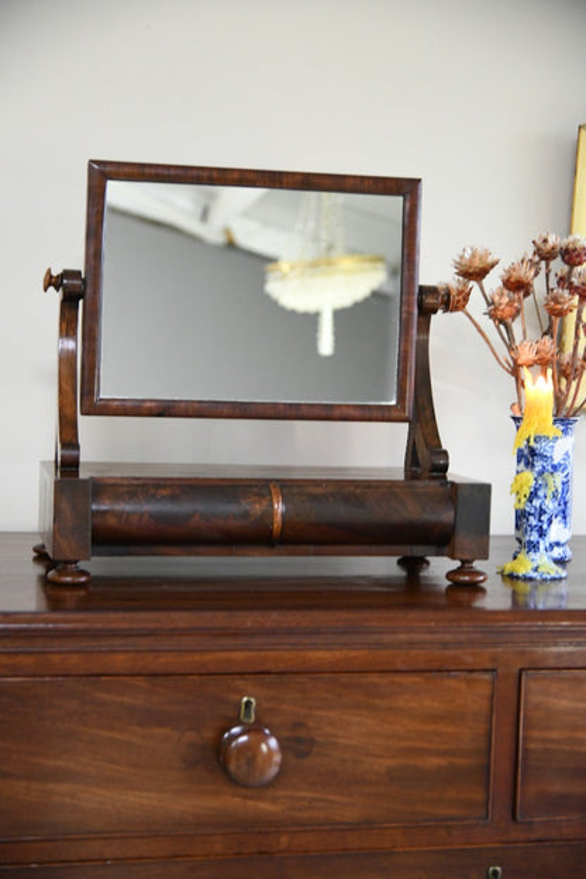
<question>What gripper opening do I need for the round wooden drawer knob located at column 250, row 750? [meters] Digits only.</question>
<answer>0.06</answer>
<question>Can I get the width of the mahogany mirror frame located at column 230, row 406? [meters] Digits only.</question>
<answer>0.37</answer>
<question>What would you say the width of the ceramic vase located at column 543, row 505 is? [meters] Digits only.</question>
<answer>0.07</answer>
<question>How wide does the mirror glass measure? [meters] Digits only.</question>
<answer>0.36</answer>
